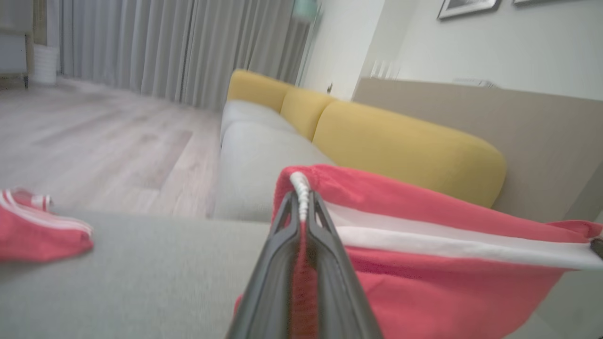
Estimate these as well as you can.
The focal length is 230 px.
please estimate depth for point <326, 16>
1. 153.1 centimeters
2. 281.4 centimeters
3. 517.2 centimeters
2
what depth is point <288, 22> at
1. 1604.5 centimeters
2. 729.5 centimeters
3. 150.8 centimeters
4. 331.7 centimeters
4
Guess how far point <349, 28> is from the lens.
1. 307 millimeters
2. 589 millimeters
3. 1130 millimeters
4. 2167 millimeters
4
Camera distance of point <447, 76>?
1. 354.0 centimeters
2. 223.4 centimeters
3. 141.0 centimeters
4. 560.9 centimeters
3
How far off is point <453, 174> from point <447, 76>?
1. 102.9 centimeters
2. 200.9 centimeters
1
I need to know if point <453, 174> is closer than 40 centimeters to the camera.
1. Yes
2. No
2
